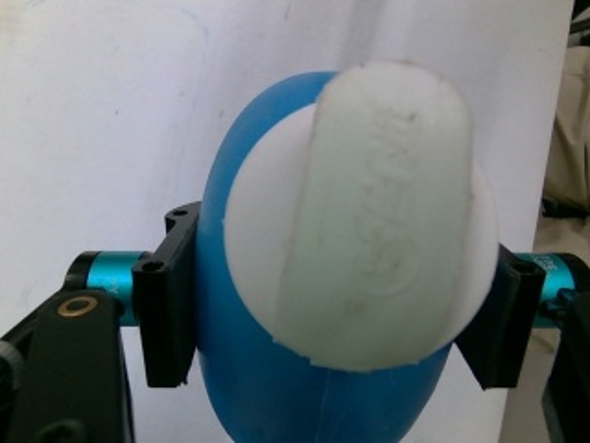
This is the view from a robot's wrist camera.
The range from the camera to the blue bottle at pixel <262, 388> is 3.4 in.
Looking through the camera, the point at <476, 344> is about 3.8 in away.
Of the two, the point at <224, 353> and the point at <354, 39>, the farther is the point at <354, 39>.
